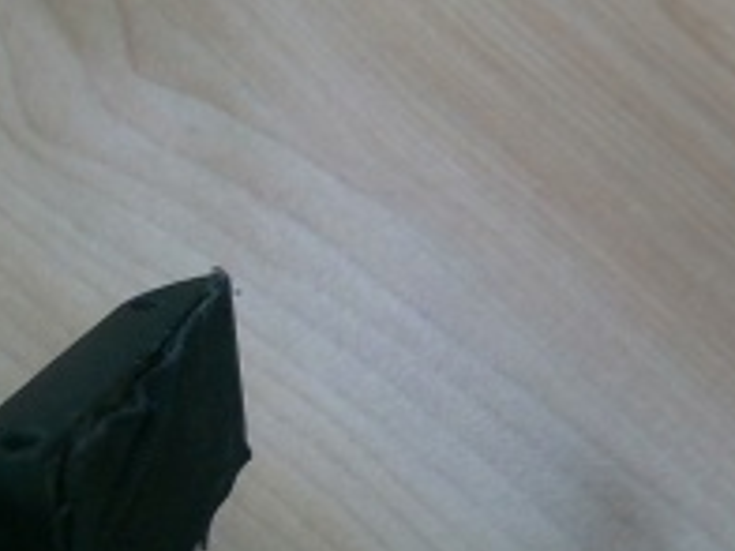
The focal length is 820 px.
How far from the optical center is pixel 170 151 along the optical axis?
18.4cm

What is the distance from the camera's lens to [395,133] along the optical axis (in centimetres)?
18.4

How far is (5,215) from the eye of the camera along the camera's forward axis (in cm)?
18.0

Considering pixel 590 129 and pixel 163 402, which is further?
pixel 590 129

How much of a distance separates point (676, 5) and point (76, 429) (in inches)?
7.13

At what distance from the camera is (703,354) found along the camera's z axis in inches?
6.40

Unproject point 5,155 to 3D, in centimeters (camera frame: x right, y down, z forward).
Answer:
(-7.4, -2.5, 18.5)

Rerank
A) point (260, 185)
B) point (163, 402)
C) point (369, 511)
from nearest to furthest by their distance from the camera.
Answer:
point (163, 402)
point (369, 511)
point (260, 185)

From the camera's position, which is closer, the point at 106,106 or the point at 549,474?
the point at 549,474

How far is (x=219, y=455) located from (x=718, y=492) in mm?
108

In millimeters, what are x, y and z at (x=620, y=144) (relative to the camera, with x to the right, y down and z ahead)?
(59, -30, 182)

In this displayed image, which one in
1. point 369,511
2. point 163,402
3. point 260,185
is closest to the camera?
point 163,402

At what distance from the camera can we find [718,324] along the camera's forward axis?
16.5 cm

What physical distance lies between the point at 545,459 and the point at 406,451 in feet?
0.09

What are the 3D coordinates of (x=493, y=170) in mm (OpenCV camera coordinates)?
(28, -23, 180)

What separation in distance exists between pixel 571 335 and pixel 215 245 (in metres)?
0.08

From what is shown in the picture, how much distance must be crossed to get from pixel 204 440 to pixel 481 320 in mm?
90

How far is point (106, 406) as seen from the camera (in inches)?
2.85

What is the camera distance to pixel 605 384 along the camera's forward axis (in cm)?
16.1

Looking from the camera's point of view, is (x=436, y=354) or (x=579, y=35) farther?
(x=579, y=35)

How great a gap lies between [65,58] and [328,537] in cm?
12.0

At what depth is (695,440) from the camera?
0.16 meters

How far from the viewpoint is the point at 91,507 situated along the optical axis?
0.07m
